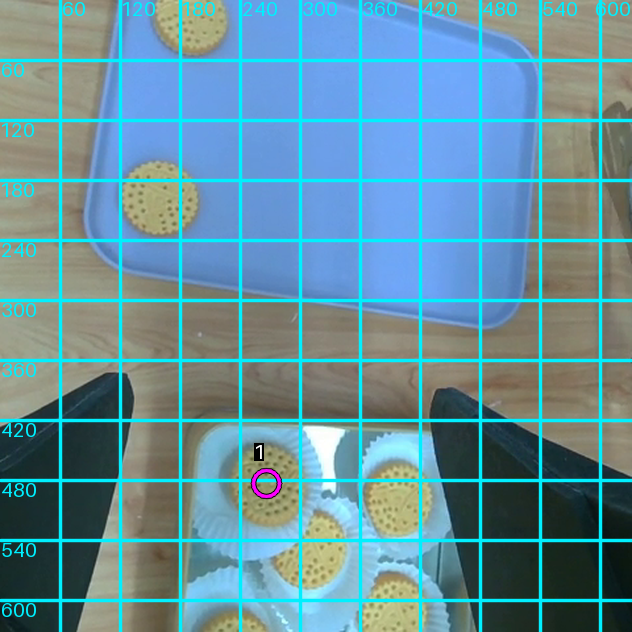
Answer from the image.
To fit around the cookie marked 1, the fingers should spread 5 centimeters.
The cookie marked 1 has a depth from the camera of 35 centimeters.
